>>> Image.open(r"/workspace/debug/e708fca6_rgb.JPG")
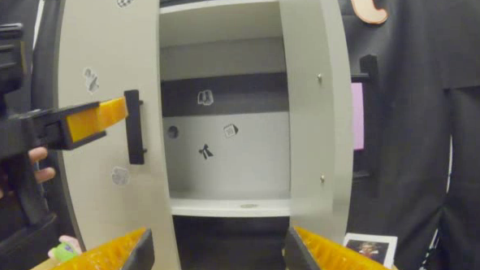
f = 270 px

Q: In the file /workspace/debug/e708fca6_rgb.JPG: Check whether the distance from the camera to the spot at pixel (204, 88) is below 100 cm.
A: yep
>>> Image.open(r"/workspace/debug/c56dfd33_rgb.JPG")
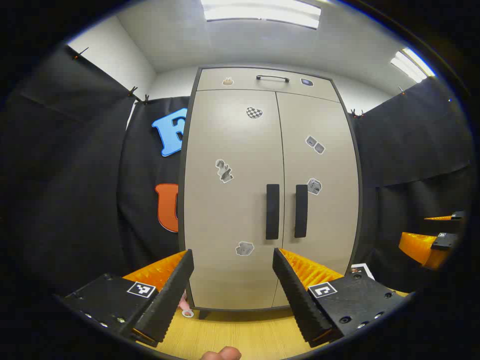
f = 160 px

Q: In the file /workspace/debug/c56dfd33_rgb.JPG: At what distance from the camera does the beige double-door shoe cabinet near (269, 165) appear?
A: The beige double-door shoe cabinet near (269, 165) sits about 37.7 cm away.
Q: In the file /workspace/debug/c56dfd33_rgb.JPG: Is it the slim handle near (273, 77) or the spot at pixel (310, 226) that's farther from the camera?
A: The slim handle near (273, 77) sits farther back.
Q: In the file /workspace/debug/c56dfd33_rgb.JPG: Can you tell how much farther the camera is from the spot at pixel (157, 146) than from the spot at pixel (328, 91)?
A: 39.5 cm farther.
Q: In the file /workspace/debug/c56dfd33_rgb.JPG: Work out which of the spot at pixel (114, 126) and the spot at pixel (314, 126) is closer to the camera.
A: The spot at pixel (314, 126) is in front.
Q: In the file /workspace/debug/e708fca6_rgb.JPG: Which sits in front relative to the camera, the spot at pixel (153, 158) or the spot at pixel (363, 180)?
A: Going with the spot at pixel (153, 158).
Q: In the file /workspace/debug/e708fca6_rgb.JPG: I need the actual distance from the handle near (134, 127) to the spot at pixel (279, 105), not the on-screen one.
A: ~46.3 cm
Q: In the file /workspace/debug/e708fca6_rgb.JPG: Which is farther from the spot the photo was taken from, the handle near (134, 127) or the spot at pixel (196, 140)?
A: It would be the spot at pixel (196, 140).
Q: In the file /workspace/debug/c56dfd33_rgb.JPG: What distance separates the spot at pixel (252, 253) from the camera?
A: Maybe 34.8 cm.
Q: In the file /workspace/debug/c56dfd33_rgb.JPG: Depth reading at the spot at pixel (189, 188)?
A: That's 36.5 cm.
